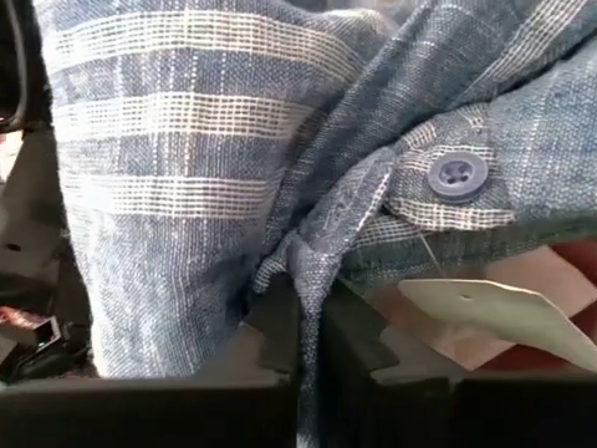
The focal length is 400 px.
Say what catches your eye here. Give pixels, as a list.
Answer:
- button (449, 173)

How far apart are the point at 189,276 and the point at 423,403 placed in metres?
0.058

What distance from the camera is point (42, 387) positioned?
0.106 ft

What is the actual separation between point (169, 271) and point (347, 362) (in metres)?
0.043

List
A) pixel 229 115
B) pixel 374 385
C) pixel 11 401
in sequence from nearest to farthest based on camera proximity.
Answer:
pixel 11 401 < pixel 374 385 < pixel 229 115

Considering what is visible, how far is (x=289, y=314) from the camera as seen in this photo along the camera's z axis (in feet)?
0.250

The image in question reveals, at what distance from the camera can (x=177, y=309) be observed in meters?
0.090

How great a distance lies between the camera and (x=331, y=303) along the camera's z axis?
0.084m

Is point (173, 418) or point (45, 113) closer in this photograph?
point (173, 418)

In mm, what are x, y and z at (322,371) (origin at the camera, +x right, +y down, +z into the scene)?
(5, 32, 89)

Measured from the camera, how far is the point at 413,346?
0.066m

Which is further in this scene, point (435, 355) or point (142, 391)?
point (435, 355)

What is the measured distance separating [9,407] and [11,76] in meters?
0.207

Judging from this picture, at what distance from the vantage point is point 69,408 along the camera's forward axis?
3.3 centimetres

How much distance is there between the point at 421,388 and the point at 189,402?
27 mm

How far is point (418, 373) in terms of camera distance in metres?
0.057

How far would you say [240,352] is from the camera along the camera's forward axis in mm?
62

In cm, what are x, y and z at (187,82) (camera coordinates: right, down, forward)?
(-2.2, -2.8, 7.9)
